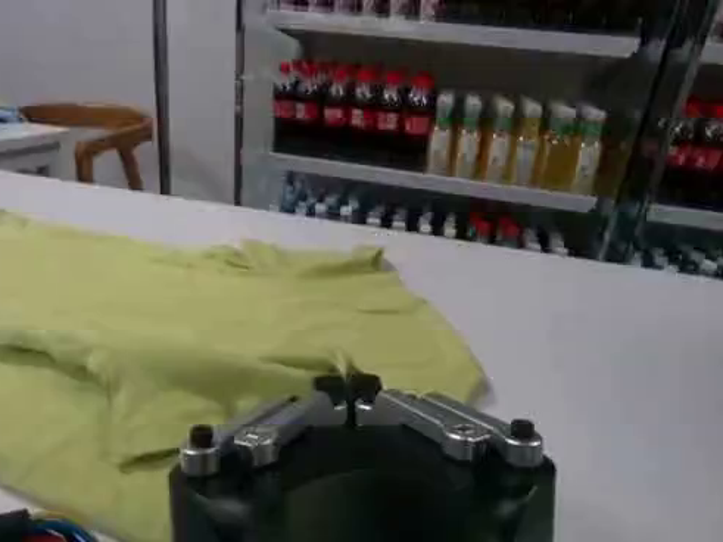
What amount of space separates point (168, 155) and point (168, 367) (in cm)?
197.0

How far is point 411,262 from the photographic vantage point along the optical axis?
52.2 cm

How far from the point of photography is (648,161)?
1.114 m

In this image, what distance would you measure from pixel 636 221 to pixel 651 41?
38.5 cm

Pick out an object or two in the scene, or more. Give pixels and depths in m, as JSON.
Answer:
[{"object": "shirt", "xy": [124, 332], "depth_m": 0.320}]

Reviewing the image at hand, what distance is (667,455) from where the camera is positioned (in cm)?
28.4

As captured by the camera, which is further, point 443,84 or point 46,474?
point 443,84

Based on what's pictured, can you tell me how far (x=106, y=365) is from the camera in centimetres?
27.7

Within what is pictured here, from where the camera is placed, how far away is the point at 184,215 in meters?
0.583

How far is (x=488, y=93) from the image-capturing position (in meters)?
1.526

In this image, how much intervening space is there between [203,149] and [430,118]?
1112 mm

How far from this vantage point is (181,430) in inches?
9.92

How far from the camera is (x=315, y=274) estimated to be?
45.9 cm

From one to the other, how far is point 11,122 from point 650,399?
133.0cm

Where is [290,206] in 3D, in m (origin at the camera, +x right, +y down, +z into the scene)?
(-0.215, -0.192, 1.465)

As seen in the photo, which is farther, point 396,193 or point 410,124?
point 396,193

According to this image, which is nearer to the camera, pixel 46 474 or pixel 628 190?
pixel 46 474

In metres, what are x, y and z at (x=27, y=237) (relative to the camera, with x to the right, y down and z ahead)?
(-0.337, -0.034, 0.470)
